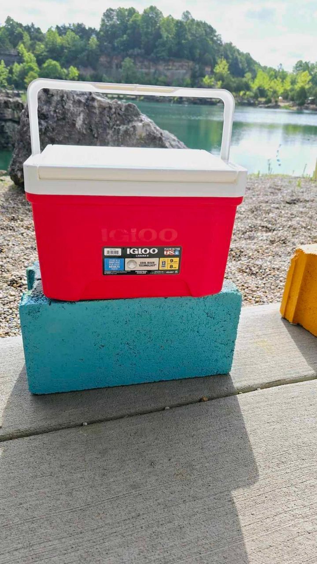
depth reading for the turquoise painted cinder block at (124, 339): 94.5cm.
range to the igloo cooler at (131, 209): 82.6cm.
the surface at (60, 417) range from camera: 89.9cm.
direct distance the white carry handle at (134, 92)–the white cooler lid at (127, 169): 18.1cm.
